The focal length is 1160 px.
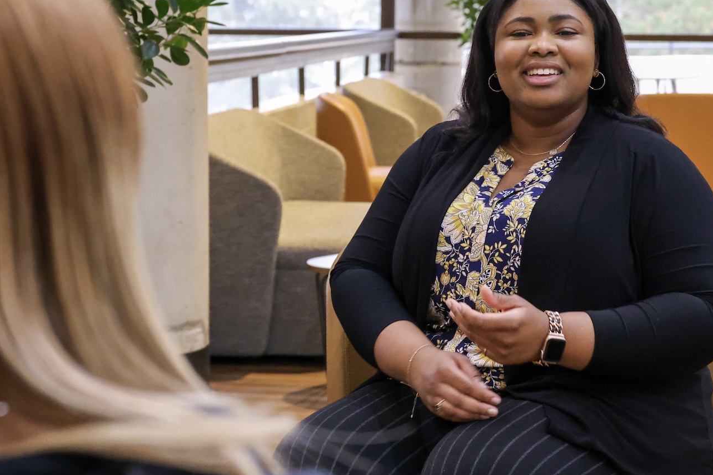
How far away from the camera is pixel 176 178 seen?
12.3 feet

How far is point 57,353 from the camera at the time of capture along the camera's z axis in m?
0.54

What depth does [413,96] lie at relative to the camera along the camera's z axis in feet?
25.4

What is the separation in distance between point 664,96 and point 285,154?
209cm

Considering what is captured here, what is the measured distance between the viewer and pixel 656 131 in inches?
80.9

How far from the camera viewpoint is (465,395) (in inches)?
71.7

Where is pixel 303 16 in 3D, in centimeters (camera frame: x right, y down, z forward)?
(-48, -201, 1047)

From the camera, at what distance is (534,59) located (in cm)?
210

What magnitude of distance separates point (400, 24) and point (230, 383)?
260 inches

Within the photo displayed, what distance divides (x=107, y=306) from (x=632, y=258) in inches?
56.4

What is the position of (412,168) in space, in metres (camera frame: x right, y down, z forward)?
(0.10, -0.13, 2.15)

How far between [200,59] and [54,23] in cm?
327

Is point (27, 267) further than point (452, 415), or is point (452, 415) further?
point (452, 415)

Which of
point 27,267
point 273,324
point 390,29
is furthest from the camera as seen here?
point 390,29

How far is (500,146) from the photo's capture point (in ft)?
7.10

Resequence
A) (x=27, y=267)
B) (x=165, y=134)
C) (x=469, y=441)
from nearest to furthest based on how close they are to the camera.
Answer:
(x=27, y=267) < (x=469, y=441) < (x=165, y=134)

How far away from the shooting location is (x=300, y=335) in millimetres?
4335

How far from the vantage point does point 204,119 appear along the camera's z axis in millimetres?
3806

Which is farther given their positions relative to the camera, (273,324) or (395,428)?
(273,324)

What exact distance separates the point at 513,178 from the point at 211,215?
7.59 feet

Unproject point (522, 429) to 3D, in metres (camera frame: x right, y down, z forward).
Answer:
(0.25, 0.29, 1.78)

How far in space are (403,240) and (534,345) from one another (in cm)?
36
